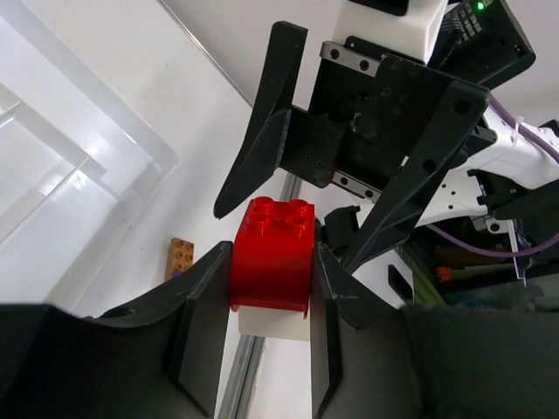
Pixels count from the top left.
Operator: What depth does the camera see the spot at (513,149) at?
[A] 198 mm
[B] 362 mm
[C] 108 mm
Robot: [B]
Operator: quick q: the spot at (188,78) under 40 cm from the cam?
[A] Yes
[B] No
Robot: [B]
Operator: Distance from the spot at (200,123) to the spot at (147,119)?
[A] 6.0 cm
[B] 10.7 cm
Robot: [B]
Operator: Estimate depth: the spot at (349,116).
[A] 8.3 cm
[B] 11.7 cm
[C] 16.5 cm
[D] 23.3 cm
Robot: [D]
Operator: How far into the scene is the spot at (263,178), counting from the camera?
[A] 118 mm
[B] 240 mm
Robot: [B]
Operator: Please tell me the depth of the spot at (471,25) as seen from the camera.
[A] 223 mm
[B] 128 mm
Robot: [A]
